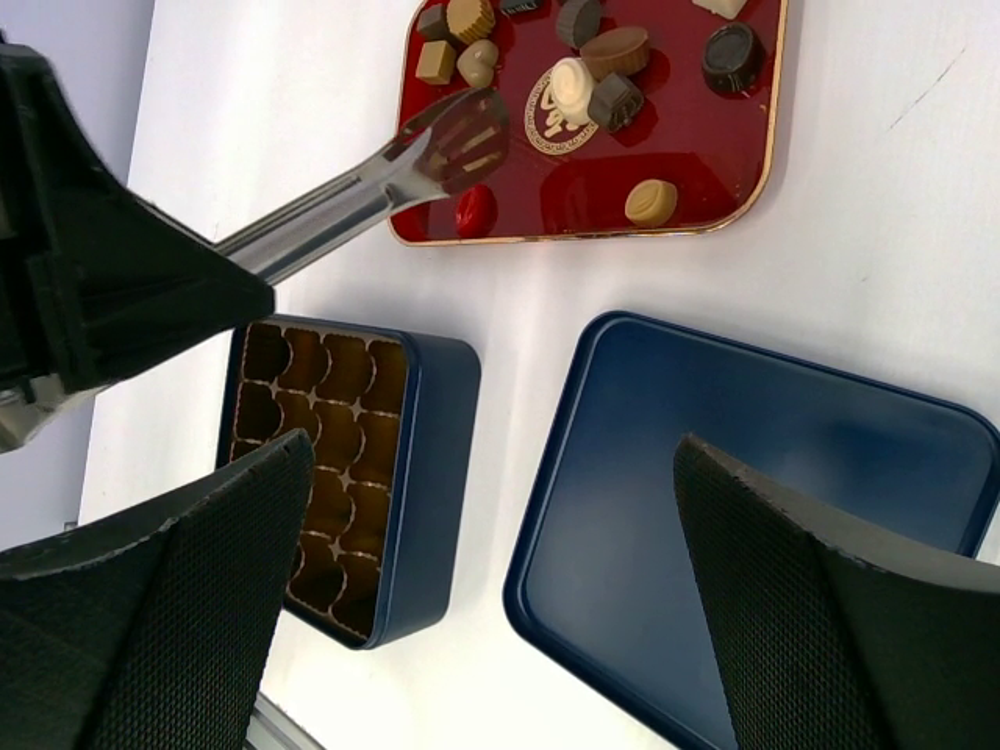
Is it true that the navy lid is anywhere but the right half of the image?
No.
If the image were cropped to keep only x < width / 2, would the navy lid be cut out?
Yes.
